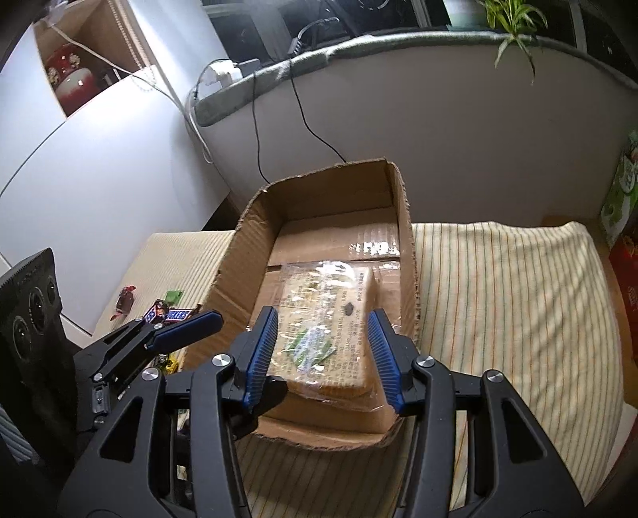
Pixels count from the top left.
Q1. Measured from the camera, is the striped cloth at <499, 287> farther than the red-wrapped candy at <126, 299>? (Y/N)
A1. N

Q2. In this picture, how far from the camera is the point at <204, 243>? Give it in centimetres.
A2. Close to 38.0 cm.

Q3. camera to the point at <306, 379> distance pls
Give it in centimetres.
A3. It's roughly 15.0 cm from the lens.

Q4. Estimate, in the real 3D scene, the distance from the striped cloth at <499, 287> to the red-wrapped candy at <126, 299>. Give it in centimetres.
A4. About 54.1 cm apart.

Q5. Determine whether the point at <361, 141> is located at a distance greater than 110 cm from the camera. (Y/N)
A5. N

